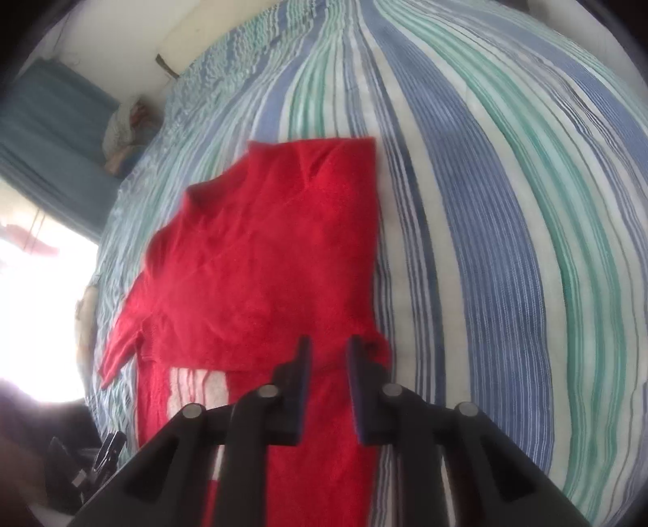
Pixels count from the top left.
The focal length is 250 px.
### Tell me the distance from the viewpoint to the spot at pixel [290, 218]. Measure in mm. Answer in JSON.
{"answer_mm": 194}

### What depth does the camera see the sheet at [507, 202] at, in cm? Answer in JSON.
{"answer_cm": 12.3}

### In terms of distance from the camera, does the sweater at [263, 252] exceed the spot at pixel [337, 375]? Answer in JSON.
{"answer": true}

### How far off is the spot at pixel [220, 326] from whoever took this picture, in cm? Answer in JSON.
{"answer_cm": 20.0}

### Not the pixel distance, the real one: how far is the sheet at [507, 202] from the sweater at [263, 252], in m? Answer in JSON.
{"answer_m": 0.184}

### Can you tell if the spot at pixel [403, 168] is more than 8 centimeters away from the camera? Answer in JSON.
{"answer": true}

